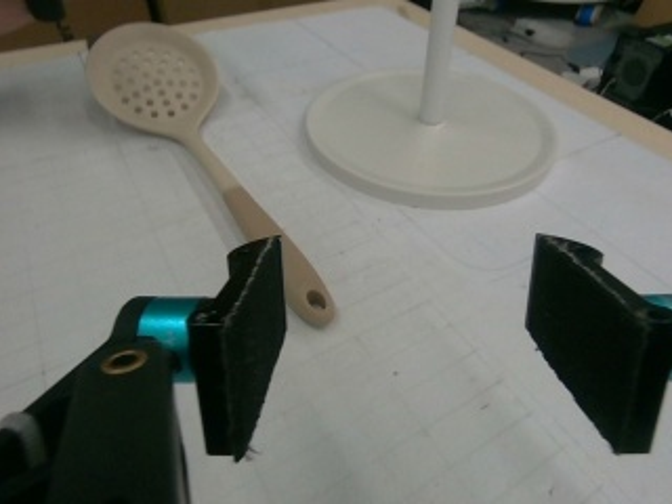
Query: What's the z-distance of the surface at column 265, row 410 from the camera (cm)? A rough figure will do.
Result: 21 cm.
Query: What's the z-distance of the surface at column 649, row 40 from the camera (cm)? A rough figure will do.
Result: 132 cm.
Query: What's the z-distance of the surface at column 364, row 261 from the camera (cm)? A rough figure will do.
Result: 28 cm.
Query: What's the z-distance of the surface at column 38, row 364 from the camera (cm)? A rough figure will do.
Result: 23 cm.
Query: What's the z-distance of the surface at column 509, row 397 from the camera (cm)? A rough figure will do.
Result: 21 cm.
